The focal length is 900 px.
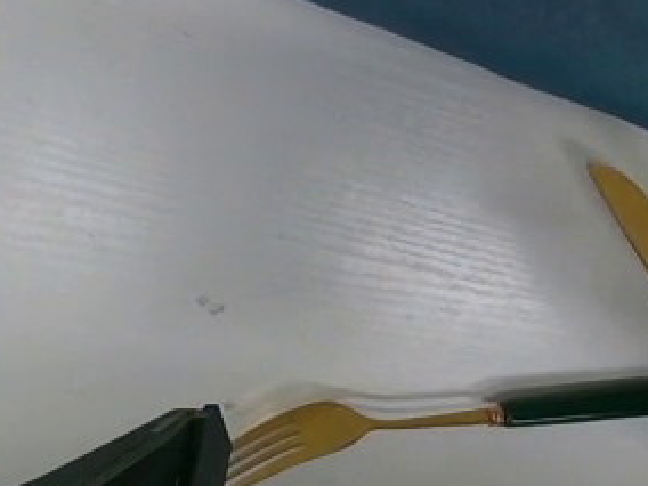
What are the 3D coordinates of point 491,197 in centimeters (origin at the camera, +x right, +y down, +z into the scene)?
(5.5, -1.5, 29.3)

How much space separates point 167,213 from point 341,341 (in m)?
0.07

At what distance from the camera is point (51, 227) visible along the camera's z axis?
0.27 metres

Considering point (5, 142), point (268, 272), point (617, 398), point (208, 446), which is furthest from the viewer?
point (617, 398)

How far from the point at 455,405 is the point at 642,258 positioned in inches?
3.46

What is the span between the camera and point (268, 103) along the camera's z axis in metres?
0.27

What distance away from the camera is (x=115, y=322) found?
0.953ft

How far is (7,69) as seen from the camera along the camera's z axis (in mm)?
251

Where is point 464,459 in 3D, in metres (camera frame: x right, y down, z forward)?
(0.055, 0.085, 0.344)

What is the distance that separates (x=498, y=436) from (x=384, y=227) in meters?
0.11

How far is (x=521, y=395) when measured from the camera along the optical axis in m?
0.33

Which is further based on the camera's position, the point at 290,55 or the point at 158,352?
the point at 158,352

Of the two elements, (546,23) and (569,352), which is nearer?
(546,23)

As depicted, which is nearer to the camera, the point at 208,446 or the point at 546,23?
the point at 208,446

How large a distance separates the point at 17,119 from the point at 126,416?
10.3cm

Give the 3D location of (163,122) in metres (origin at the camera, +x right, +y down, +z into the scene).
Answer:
(-0.043, -0.033, 0.264)

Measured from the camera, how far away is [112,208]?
0.27m

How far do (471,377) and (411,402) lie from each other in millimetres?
24

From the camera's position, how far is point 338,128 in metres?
0.27

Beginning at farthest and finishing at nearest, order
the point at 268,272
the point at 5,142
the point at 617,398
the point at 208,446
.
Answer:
the point at 617,398, the point at 268,272, the point at 5,142, the point at 208,446

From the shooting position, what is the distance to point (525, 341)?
0.32 metres

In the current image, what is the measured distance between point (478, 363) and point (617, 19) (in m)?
0.13

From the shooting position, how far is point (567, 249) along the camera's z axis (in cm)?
30.7
